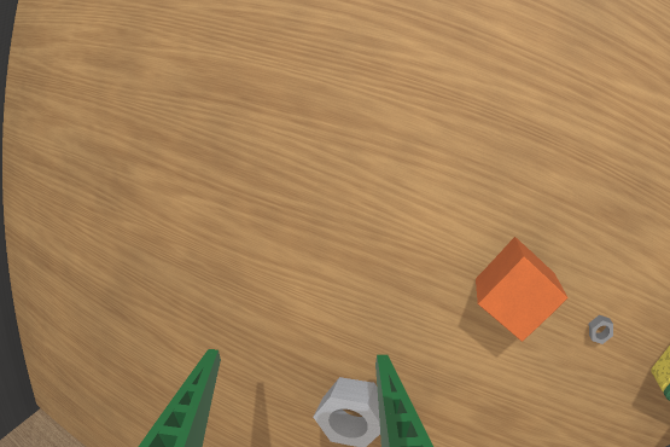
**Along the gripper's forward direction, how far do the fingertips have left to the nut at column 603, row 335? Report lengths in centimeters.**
1.7 centimeters

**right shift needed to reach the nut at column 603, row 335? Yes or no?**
yes

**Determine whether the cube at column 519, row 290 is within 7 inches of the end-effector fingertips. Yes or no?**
yes

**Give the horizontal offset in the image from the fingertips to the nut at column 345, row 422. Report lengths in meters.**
0.025 meters right

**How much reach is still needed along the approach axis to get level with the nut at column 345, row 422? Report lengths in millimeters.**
36 millimeters

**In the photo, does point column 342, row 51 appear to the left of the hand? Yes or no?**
no

